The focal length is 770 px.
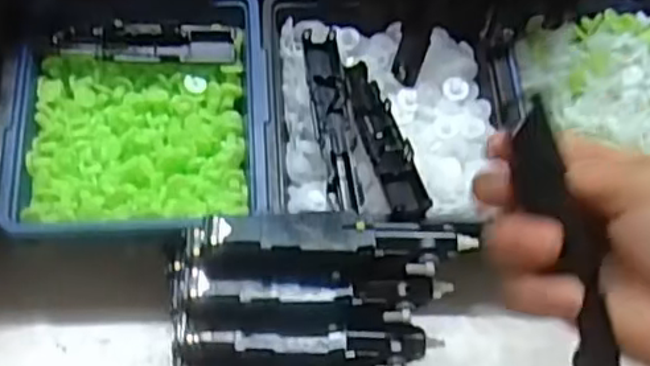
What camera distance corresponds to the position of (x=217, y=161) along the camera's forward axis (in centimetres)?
44.5

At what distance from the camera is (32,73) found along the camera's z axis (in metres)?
0.453

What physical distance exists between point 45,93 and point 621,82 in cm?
35.3

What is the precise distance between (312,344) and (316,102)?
15.8 cm

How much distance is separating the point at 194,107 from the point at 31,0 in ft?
0.390

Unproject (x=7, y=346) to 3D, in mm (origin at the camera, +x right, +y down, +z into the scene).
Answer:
(-177, 91, 415)

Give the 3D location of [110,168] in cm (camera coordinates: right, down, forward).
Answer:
(-12.5, -0.9, 44.1)

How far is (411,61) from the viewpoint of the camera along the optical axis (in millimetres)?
479

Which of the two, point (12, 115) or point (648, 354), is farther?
point (12, 115)

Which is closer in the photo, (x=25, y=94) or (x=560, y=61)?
(x=25, y=94)

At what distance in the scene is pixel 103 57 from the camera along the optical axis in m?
0.474

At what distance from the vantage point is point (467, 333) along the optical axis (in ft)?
1.445

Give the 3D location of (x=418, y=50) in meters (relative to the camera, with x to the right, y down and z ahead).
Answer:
(0.056, -0.080, 0.476)

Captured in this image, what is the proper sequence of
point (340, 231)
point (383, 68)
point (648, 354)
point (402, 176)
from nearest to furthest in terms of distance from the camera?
point (648, 354)
point (340, 231)
point (402, 176)
point (383, 68)

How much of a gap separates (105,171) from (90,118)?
0.133 feet

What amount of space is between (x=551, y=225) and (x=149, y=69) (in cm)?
28.1

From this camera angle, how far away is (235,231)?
14.11 inches

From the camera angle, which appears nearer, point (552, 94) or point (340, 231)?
point (340, 231)

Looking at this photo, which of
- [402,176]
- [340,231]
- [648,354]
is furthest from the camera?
[402,176]

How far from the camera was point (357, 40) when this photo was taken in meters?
0.496

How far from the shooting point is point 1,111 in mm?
433

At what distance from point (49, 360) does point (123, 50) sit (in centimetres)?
18.8

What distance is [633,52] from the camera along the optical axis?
498mm
